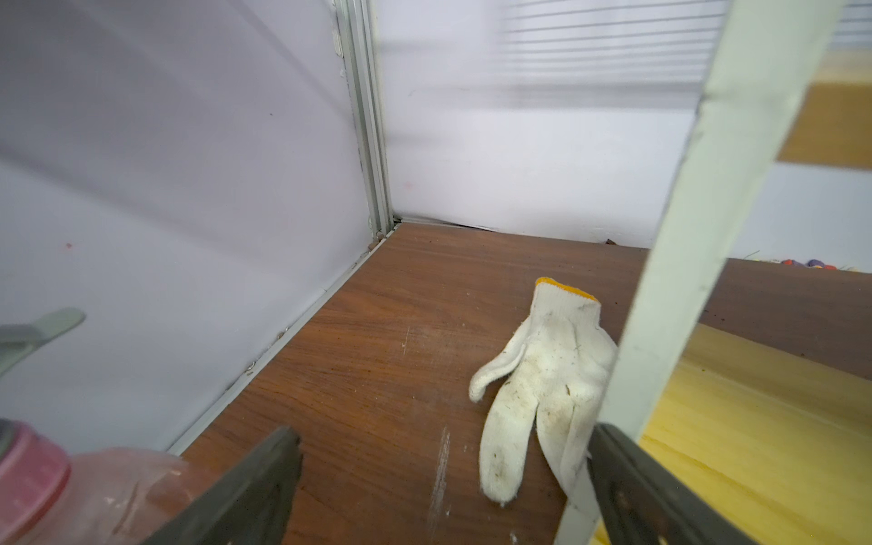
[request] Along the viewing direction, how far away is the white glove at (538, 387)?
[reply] 0.231 meters
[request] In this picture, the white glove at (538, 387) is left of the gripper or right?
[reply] right
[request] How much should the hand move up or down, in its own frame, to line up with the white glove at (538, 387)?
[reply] down: 0.091 meters
